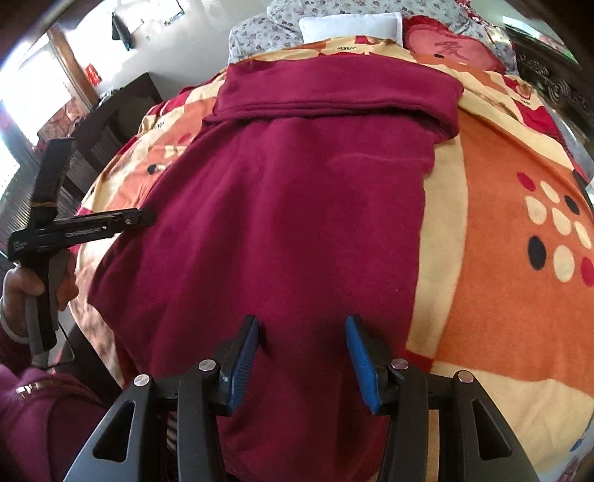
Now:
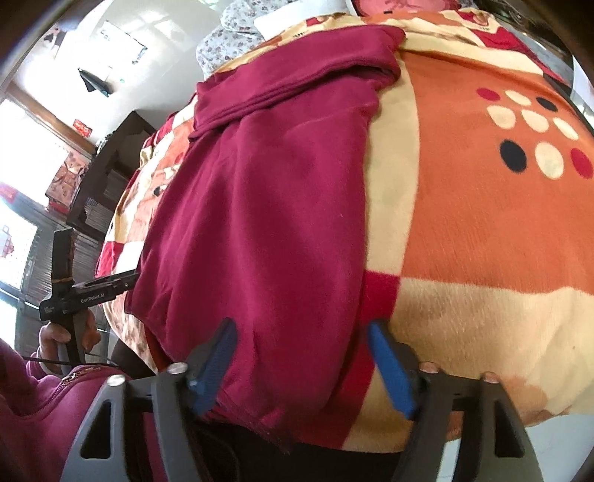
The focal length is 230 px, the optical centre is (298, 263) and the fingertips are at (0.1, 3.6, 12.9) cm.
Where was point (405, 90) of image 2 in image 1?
[456, 153]
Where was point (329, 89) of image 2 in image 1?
[384, 125]
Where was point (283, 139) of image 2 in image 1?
[327, 164]
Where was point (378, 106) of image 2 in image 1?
[433, 164]
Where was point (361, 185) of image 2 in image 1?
[416, 256]
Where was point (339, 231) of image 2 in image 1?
[387, 301]
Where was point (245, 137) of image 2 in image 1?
[277, 143]
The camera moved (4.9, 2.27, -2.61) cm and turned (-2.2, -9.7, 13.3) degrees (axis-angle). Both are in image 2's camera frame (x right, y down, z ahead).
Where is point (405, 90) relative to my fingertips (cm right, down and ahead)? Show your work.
Same point in image 1: (456, 153)
Lens distortion: too large to triangulate
Depth by eye: about 17.6 cm
Right of the camera: about 11.7 cm
Down from the camera: about -18.8 cm
From the fingertips = (right, down, depth) - fingertips = (11.7, -18.8, 17.6) - (0.1, 3.6, 12.9) = (11.6, -22.4, 4.7) cm
Between the fingers? no
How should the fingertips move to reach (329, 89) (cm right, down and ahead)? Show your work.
Same point in image 1: (384, 125)
Lens distortion: large, but it mostly cancels out here
Corrected for the turn = (384, 125) rotated by (2.2, 9.7, -13.3) degrees = (395, 80)
Disparity in x = 395 - 329 = 66 px
Pixels from centre = 395 - 298 = 97 px
Depth = (focal length * move right - pixels from centre * move ahead) / disparity = (230 * 4.9 - 97 * (-2.61)) / 66 = (1127 - (-253.17)) / 66 = 1380.17 / 66 = 20.9 cm
Right of the camera: about 3.5 cm
Down from the camera: about -20.2 cm
From the fingertips = (right, down, depth) - fingertips = (3.5, -20.2, 20.9) - (0.1, 3.6, 12.9) = (3.4, -23.8, 8.0) cm
Between the fingers? no
